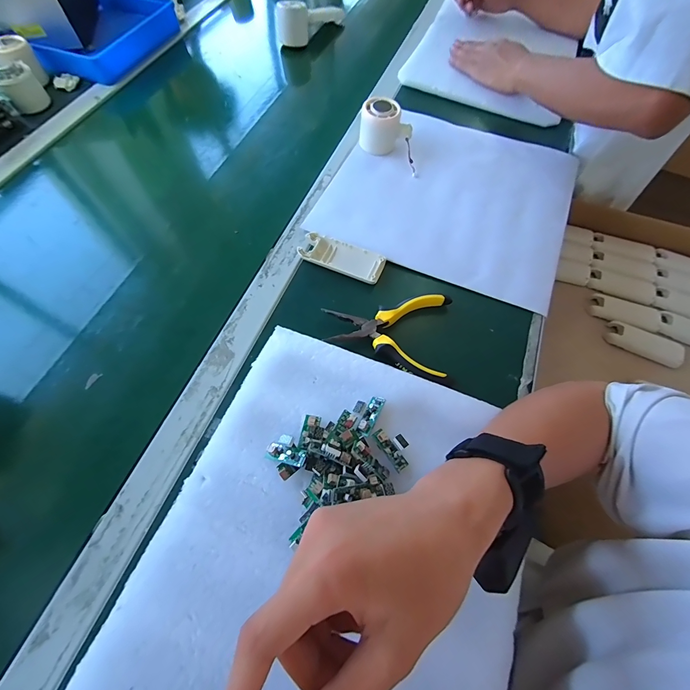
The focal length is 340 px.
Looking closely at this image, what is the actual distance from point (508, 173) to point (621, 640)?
20.75 inches

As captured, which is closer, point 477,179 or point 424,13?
point 477,179

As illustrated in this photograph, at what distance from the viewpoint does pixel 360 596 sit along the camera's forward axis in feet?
0.484

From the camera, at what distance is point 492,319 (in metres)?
0.396

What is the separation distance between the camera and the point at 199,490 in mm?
279

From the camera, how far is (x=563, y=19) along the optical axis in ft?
2.110

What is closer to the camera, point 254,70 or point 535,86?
point 535,86

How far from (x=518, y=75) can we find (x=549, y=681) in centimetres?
75.5

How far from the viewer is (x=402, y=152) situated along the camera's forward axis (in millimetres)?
499

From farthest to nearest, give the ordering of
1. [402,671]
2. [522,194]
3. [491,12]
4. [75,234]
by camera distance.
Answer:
[75,234] → [491,12] → [522,194] → [402,671]

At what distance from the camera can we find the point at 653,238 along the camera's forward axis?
23.41 inches

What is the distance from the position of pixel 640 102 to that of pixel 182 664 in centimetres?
68.0

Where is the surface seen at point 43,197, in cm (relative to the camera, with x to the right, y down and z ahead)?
(-92.7, -45.2, 103.1)

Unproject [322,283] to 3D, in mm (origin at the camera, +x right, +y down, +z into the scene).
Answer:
(-28, -77, 419)

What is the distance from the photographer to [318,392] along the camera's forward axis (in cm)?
32.4

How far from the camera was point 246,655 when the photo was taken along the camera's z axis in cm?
14.0

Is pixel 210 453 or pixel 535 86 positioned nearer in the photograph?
pixel 210 453

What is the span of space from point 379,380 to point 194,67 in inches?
55.81

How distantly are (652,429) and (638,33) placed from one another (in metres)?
0.429

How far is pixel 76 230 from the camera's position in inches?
44.60

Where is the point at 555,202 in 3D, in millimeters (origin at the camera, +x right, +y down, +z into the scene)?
(299, -202, 476)

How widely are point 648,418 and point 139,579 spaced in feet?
1.322

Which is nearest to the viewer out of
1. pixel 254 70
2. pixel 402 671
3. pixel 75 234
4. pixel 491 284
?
pixel 402 671
